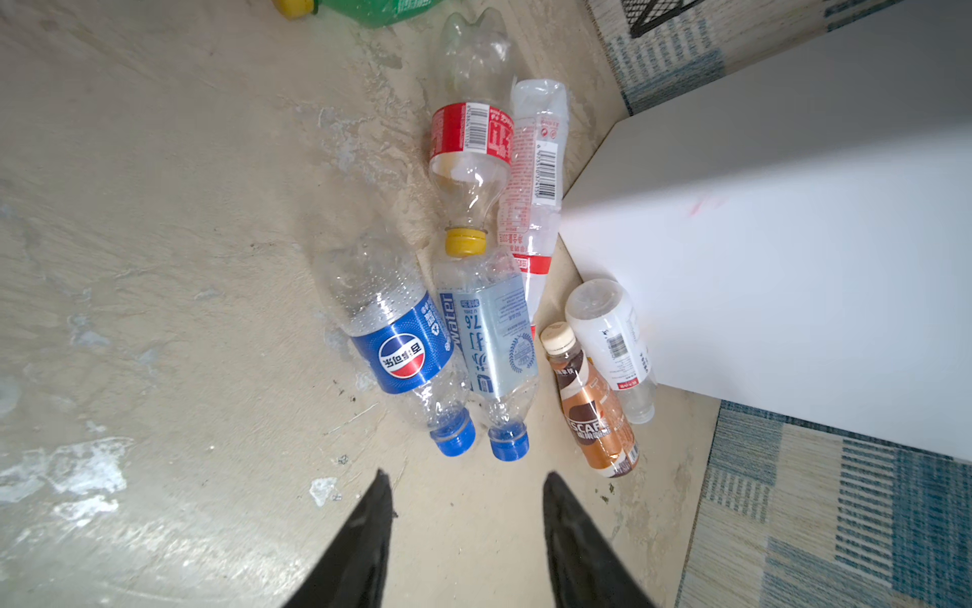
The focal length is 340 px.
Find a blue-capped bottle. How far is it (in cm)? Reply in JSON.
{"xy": [369, 281], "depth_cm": 19.8}
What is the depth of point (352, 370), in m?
0.233
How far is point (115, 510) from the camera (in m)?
0.163
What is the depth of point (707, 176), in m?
0.251
